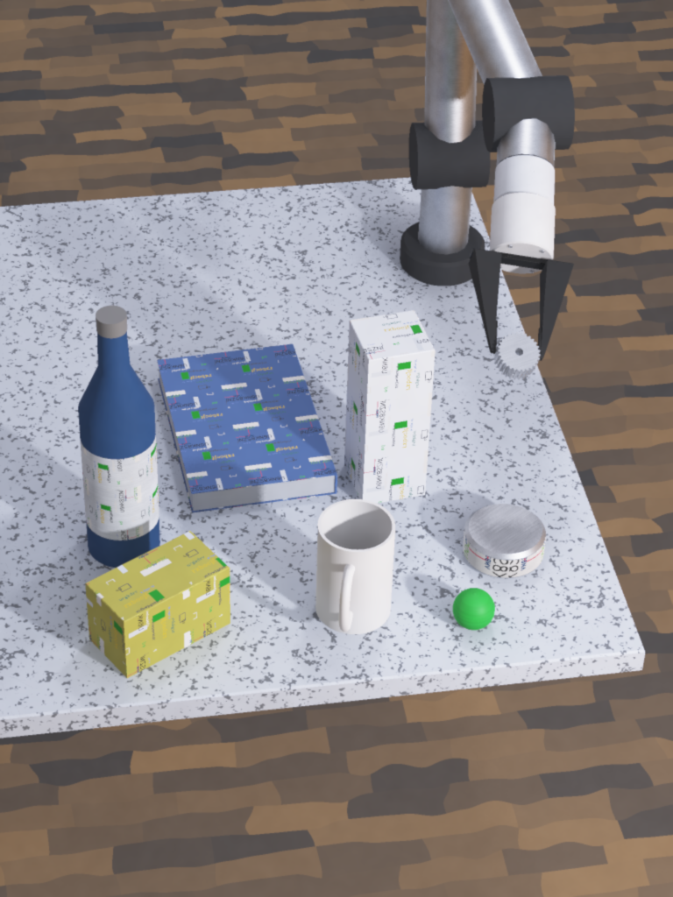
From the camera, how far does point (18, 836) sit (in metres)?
2.91

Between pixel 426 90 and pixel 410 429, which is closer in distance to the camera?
pixel 410 429

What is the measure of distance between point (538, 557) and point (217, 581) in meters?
0.34

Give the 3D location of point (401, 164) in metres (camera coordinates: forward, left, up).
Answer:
(4.195, -0.129, 0.562)

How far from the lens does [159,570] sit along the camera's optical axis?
208.8 centimetres

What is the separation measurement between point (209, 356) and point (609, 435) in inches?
51.31

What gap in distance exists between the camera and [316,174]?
415.9 centimetres

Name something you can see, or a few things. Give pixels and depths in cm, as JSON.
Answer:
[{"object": "gear", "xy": [516, 356], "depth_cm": 214.3}, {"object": "book", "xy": [245, 428], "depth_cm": 233.4}]

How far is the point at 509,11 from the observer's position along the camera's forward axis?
7.626ft

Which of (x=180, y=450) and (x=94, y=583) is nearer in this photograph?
(x=94, y=583)

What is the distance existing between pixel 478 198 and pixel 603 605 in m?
2.04

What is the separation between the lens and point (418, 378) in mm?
2189

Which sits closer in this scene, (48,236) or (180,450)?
(180,450)

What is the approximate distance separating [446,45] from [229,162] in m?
1.79

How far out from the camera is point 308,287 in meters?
2.58

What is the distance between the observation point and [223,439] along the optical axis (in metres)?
2.32

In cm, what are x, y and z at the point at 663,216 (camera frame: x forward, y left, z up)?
(407.8, -62.8, 44.5)

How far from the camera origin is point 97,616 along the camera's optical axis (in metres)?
2.08
